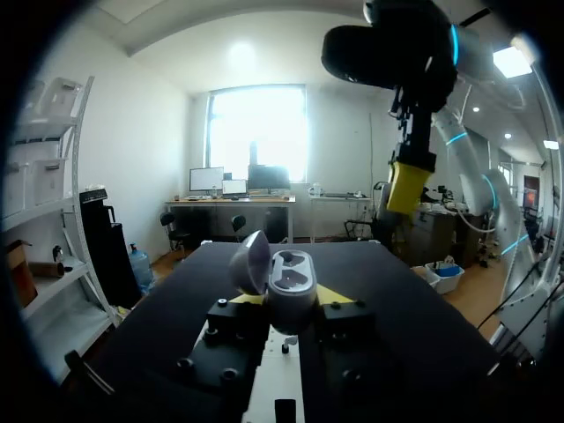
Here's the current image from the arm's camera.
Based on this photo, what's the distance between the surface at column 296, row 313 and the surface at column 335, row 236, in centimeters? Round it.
approx 274 centimeters
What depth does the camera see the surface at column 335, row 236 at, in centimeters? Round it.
273 centimeters from the camera.
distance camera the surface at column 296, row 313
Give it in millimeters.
Estimated at 91 millimeters.
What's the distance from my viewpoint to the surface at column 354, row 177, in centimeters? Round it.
Approximately 270 centimeters.
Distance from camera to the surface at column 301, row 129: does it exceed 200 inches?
No.
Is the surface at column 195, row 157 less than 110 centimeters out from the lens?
No.
